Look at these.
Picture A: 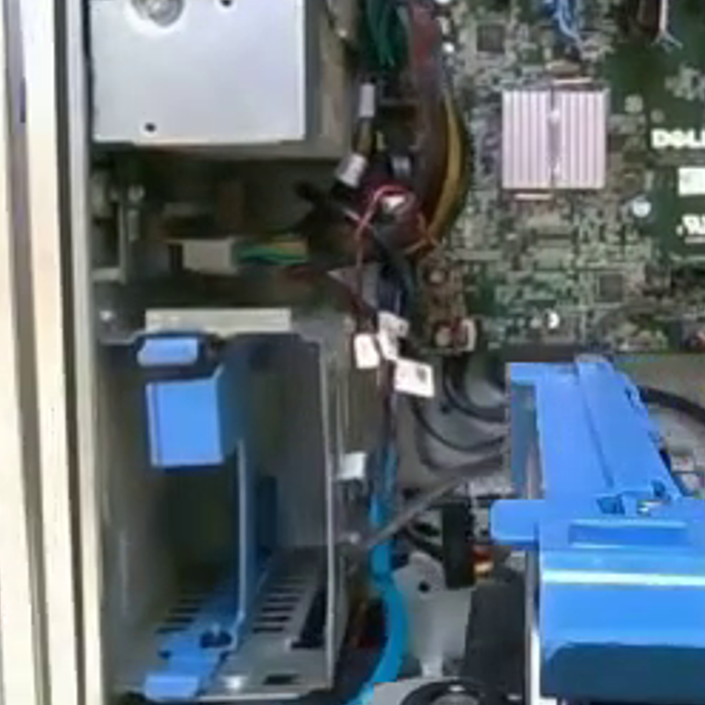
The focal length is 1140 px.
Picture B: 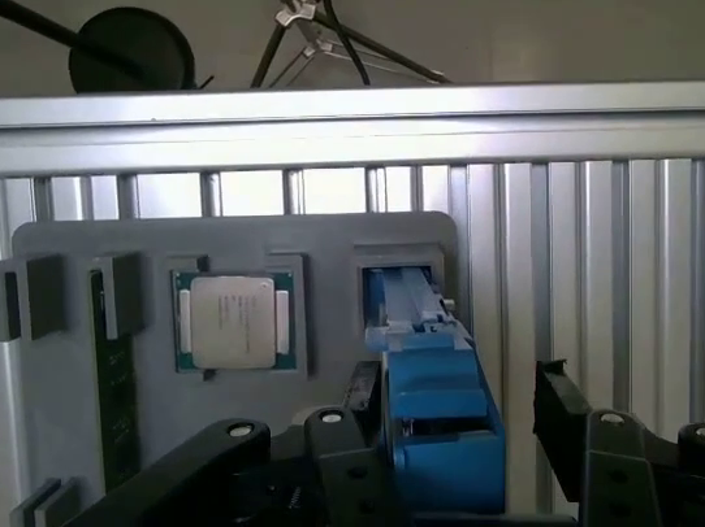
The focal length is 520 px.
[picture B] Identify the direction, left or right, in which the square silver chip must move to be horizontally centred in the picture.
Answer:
Right
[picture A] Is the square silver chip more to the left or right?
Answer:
Right
